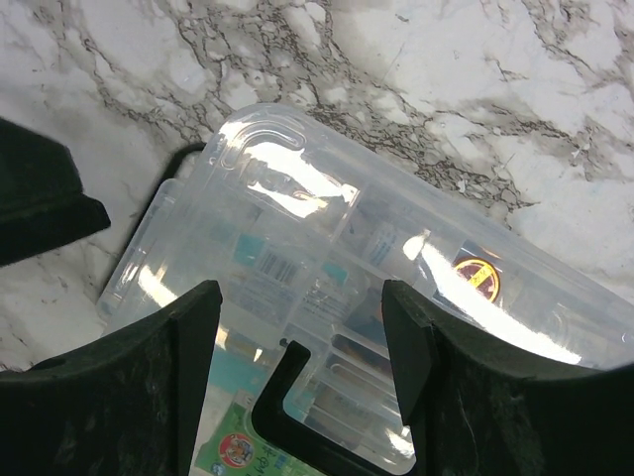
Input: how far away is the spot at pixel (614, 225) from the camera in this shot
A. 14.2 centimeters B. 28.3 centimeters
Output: B. 28.3 centimeters
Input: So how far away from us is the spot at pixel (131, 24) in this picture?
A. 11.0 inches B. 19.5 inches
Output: A. 11.0 inches
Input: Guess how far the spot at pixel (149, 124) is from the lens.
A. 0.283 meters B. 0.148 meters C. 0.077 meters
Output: A. 0.283 meters
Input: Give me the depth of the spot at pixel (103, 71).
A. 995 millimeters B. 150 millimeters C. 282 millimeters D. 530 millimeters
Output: C. 282 millimeters
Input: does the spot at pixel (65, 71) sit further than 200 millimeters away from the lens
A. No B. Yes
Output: B. Yes
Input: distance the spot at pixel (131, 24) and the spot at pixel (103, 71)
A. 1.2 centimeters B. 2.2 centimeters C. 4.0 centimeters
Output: C. 4.0 centimeters
